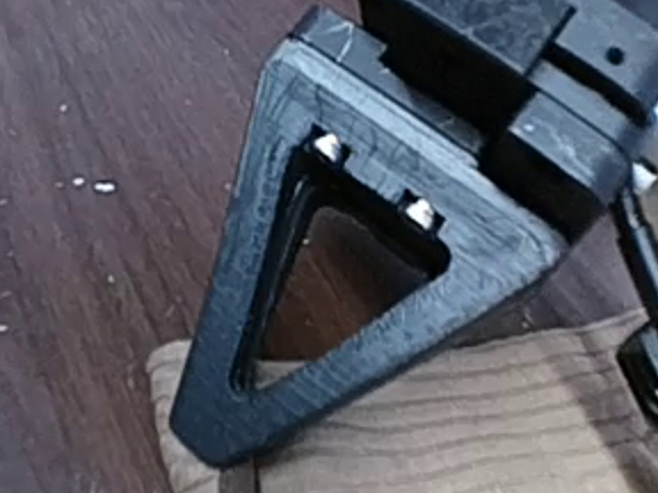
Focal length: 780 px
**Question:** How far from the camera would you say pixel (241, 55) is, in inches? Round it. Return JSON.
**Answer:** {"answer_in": 10}

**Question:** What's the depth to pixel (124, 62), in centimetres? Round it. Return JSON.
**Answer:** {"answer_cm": 23}

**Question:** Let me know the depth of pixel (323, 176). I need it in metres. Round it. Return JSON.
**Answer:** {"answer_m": 0.15}

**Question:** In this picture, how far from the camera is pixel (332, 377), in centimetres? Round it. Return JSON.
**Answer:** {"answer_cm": 14}

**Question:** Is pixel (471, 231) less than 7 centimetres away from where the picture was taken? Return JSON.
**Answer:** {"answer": false}

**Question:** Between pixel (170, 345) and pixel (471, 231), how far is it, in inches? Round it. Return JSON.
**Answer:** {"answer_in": 3}

